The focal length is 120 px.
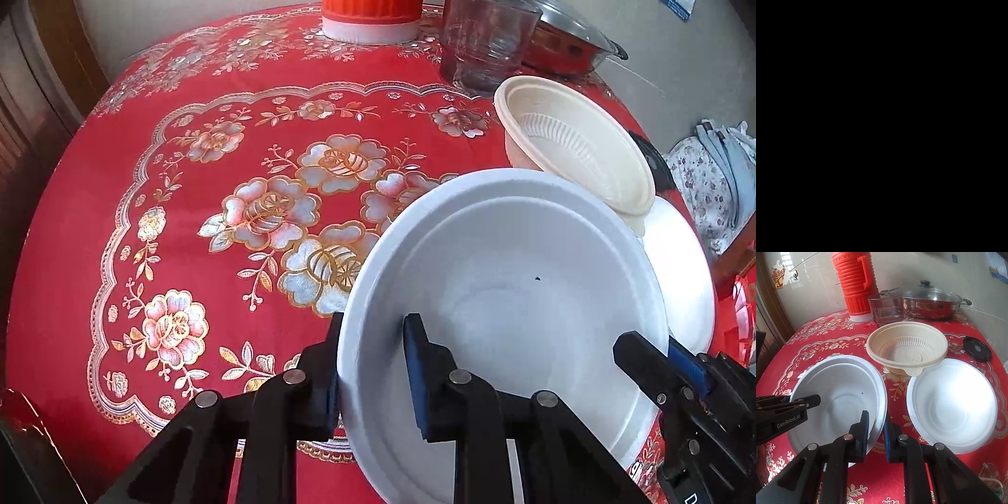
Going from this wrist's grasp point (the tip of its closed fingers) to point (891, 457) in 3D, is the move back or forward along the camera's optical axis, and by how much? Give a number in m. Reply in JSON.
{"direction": "back", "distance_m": 0.064}

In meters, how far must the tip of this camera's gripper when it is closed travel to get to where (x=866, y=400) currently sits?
0.040

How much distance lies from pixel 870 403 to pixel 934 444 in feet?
0.337

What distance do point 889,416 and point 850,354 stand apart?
20.3cm

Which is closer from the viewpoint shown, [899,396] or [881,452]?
[881,452]

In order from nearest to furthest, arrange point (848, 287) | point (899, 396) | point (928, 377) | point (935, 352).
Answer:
1. point (928, 377)
2. point (899, 396)
3. point (935, 352)
4. point (848, 287)

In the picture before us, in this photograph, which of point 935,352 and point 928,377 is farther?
point 935,352

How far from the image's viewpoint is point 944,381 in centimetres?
16.5

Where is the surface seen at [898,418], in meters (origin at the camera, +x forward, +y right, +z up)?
(0.164, 0.024, -0.057)

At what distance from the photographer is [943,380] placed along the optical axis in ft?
0.541

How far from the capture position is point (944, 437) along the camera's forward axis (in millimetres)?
118

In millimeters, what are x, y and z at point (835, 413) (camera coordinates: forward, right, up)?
(171, -72, -55)

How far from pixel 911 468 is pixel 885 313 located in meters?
0.292

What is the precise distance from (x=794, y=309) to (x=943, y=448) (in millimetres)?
894

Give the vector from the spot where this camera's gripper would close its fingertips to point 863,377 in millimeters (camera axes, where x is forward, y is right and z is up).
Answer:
(30, -18, 43)

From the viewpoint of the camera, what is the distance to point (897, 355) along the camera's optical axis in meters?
0.243

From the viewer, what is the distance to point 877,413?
4.27 inches

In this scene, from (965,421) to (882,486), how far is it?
14.5 centimetres

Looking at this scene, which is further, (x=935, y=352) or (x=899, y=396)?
(x=935, y=352)

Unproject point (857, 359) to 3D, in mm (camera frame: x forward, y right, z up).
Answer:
(153, -32, 24)

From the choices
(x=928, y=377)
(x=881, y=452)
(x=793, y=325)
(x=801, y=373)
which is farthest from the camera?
(x=793, y=325)

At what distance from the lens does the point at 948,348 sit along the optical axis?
24.0 cm

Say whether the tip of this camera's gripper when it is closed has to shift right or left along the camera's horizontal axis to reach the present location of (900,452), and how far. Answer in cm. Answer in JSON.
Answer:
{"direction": "right", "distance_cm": 1.9}

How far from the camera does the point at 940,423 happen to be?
0.146 metres

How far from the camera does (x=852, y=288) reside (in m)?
0.287

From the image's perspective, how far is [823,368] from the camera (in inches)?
6.55

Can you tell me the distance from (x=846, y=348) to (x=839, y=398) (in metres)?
0.155
